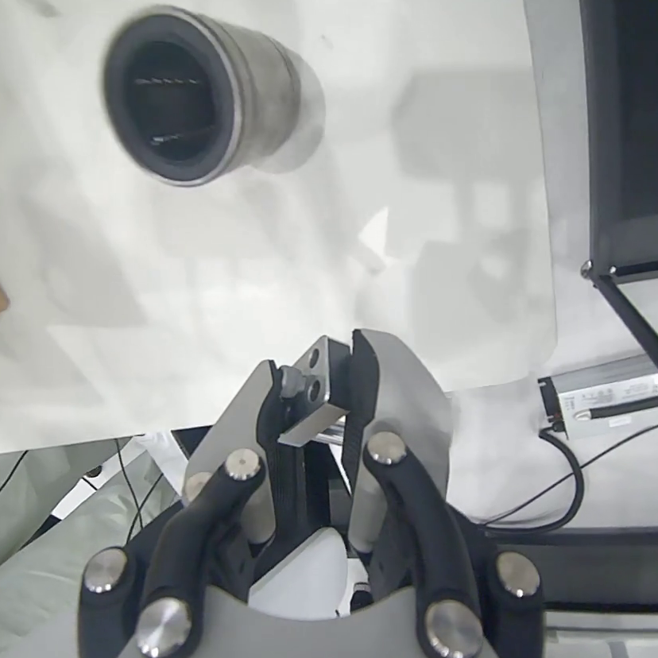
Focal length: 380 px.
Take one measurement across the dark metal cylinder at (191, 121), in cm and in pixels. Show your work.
Actual size: about 5.1 cm
Edge pixels: (172, 183), (222, 22)
Size in pixels = sqrt((222 - 172)^2 + (183 - 22)^2) = 169 px
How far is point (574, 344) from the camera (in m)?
0.77
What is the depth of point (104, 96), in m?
0.12
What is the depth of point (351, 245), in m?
0.20
